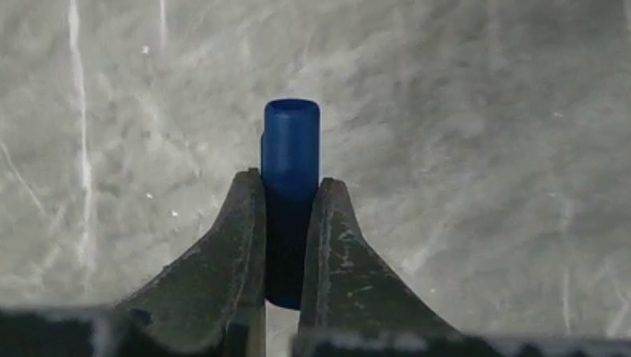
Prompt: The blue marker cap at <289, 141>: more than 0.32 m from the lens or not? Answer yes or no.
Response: no

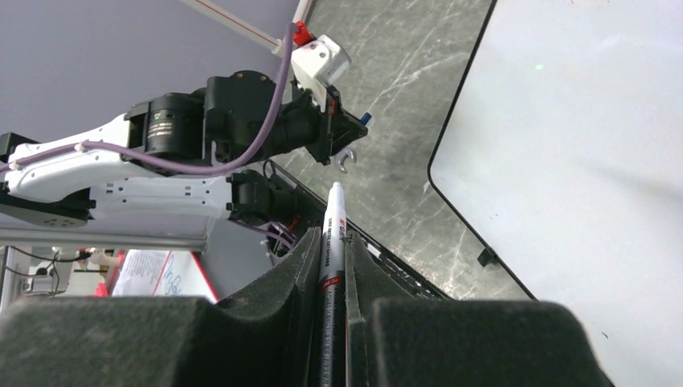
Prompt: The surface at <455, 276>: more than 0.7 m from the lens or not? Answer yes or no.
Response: no

